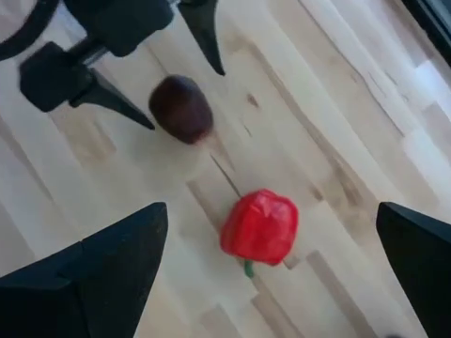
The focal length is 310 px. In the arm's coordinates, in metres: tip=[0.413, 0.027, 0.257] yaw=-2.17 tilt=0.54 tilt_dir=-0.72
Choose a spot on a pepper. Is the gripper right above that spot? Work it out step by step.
Pepper: pixel (262, 224)
Where the gripper would land: (248, 222)
Gap right in the picture ~ 0.015 m
Gap up in the picture ~ -0.003 m
Picture right, in the arm's axes = (cos(yaw), sin(yaw)) = (cos(-2.17), sin(-2.17)) = (-0.564, -0.826)
Picture up, in the arm's axes = (-sin(yaw), cos(yaw)) = (0.826, -0.564)
Move = gap right * picture right + gap up * picture up = 0.015 * (-0.564, -0.826) + (-0.003) * (0.826, -0.564) = (-0.011, -0.011) m
Target = tip + move = (0.413, 0.027) + (-0.011, -0.011) = (0.402, 0.016) m
Length of the move = sqrt((-0.011)**2 + (-0.011)**2) = 0.016 m
Lined up (within 0.02 m)? 0.016 < 0.02, so yes
